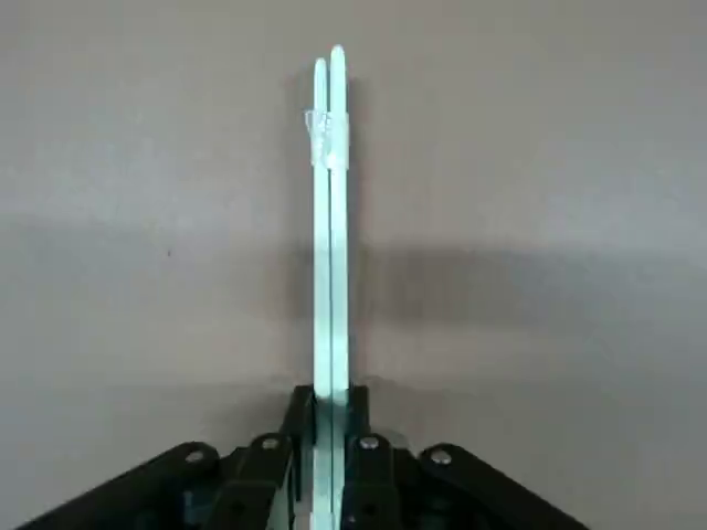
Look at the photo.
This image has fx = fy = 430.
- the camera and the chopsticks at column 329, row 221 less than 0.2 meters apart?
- Yes
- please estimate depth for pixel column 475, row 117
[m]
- 0.169 meters
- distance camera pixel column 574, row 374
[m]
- 0.177 meters
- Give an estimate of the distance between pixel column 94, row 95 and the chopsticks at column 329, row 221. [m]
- 0.104 meters
